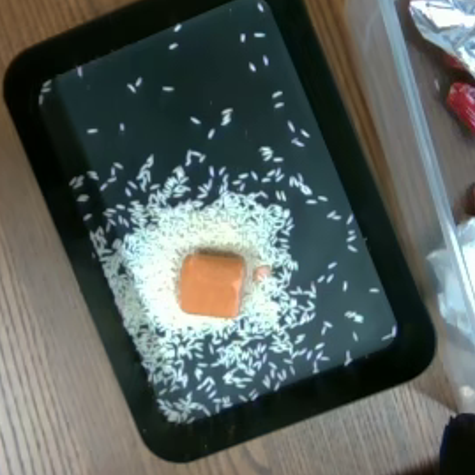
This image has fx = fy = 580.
Question: If the hand sits mid-frame, which side of it, right or left, has more room to spare because of the black tray seen at (x=345, y=391)?
Answer: Left

Question: If both sat the same distance from one lamp, which of the orange cube seen at (x=211, y=283) or the black tray seen at (x=345, y=391) would cast the larger shadow?
Answer: The black tray

